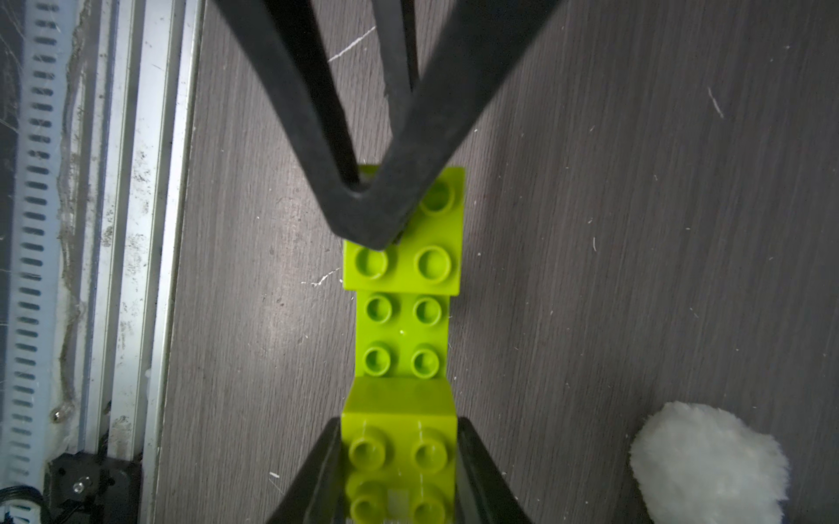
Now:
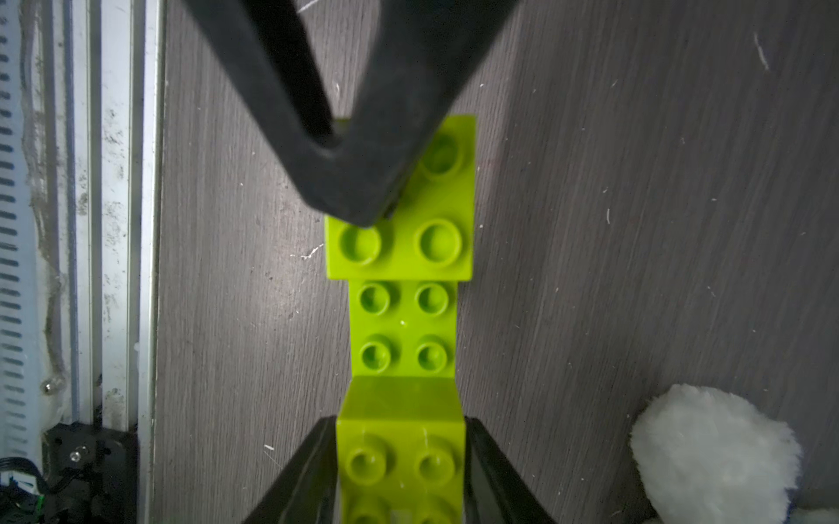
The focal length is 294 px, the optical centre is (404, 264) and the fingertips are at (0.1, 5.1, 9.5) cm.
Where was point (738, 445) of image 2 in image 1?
[728, 458]
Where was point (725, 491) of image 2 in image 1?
[721, 504]
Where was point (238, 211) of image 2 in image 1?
[253, 241]
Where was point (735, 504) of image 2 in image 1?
[730, 517]
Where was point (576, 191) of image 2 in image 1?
[564, 222]
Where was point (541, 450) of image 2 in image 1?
[544, 472]
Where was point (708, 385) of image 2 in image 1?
[699, 402]
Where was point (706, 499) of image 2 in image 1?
[703, 513]
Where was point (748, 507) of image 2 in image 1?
[743, 519]
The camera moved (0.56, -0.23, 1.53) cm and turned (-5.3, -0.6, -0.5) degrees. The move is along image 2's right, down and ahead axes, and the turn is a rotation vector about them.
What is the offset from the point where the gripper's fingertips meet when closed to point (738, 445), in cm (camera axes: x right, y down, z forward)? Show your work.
Match in image 1: (728, 458)
Lens distortion: small, but non-square pixels can throw off triangulation
Depth by eye ≈ 15.3 cm
Right of the camera ≈ 17.4 cm
Down from the camera ≈ 8.8 cm
Offset = (right, down, depth) − fingertips = (17.4, 8.8, 15.3) − (0.1, 5.1, 9.5) = (17.3, 3.7, 5.8) cm
Between the fingers? no
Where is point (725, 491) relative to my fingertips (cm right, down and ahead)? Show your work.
Match in image 1: (721, 504)
Lens distortion: small
Corrected for the turn = (721, 504) rotated by (5.3, 0.6, 0.5) degrees = (704, 467)
Shift in y = 467 − 491 = -24 px
Pixels from centre = 467 − 264 = 203 px
Depth = (focal length × move down − pixels from centre × move ahead) ÷ shift = (294 × (-0.23) − 203 × 1.53) ÷ (-24) = (-67.62 − 310.59) ÷ (-24) = -378.21 ÷ (-24) = 15.8 cm
Right of the camera ≈ 17.3 cm
Down from the camera ≈ 11.4 cm
Offset = (right, down, depth) − fingertips = (17.3, 11.4, 15.8) − (0.1, 5.1, 9.5) = (17.2, 6.3, 6.3) cm
Between the fingers? no
